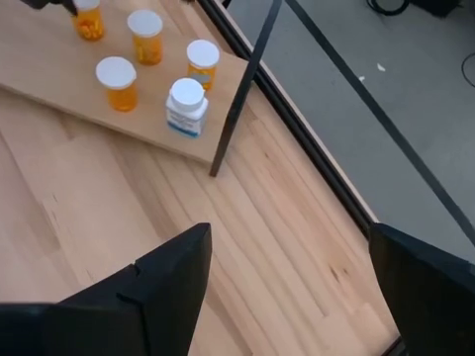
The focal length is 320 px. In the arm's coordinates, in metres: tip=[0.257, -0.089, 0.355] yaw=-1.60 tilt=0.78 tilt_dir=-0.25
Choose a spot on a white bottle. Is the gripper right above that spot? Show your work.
White bottle: at (188, 103)
Where the gripper would land: (213, 293)
Gap right in the picture ≈ -0.053 m
Gap up in the picture ≈ 0.212 m
Picture right, in the arm's axes = (cos(yaw), sin(yaw)) = (cos(-1.60), sin(-1.60)) = (-0.029, -1.000)
Picture up, in the arm's axes = (-sin(yaw), cos(yaw)) = (1.000, -0.029)
Move = gap right · picture right + gap up · picture up = -0.053 · (-0.029, -1.000) + 0.212 · (1.000, -0.029) = (0.214, 0.047) m
New position = tip + move = (0.257, -0.089) + (0.214, 0.047) = (0.471, -0.042) m
Length of the move = √(0.214² + 0.047²) = 0.219 m
Lined up (within 0.02 m)? 0.219 ≥ 0.02, so no
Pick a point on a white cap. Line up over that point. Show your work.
White cap: at (115, 70)
Where the gripper would land: (213, 293)
Gap right in the picture ≈ -0.148 m
Gap up in the picture ≈ 0.255 m
Picture right, in the arm's axes = (cos(yaw), sin(yaw)) = (cos(-1.60), sin(-1.60)) = (-0.029, -1.000)
Picture up, in the arm's axes = (-sin(yaw), cos(yaw)) = (1.000, -0.029)
Move = gap right · picture right + gap up · picture up = -0.148 · (-0.029, -1.000) + 0.255 · (1.000, -0.029) = (0.259, 0.141) m
New position = tip + move = (0.257, -0.089) + (0.259, 0.141) = (0.516, 0.052) m
Length of the move = √(0.259² + 0.141²) = 0.295 m
Lined up to begin with (within 0.02 m)? 0.295 ≥ 0.02, so no
